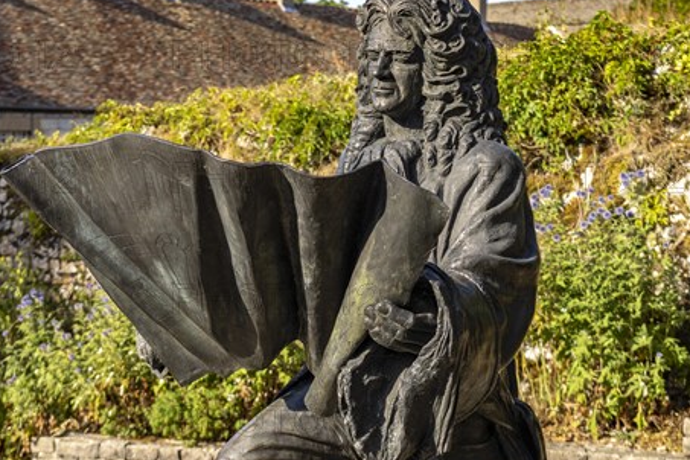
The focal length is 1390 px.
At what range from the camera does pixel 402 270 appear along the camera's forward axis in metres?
3.03

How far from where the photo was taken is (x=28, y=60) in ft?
83.2

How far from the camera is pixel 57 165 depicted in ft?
10.2

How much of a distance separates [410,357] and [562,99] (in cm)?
705

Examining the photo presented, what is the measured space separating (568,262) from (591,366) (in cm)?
66

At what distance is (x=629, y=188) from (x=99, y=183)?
22.2 ft

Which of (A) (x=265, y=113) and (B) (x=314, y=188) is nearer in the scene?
(B) (x=314, y=188)

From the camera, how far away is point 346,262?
10.2 feet

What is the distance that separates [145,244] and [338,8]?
98.9ft

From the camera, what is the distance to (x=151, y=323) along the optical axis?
326 cm

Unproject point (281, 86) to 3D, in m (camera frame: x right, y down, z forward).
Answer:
(-0.54, -1.22, 11.74)

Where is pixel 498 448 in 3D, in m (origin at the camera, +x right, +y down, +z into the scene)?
(0.40, 0.56, 3.59)

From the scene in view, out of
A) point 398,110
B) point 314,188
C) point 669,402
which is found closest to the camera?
point 314,188

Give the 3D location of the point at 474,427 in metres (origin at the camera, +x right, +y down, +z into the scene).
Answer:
(0.33, 0.50, 3.51)

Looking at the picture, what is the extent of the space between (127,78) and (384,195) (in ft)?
75.5

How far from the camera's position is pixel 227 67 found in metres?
27.1

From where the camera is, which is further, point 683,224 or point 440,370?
point 683,224

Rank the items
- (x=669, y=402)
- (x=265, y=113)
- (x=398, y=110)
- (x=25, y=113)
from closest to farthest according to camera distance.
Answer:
(x=398, y=110)
(x=669, y=402)
(x=265, y=113)
(x=25, y=113)

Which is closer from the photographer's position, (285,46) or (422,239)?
(422,239)

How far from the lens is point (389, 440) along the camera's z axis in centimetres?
317

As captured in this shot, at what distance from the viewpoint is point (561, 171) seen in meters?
9.93

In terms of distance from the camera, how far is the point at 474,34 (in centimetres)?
355

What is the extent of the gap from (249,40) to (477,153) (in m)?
25.6
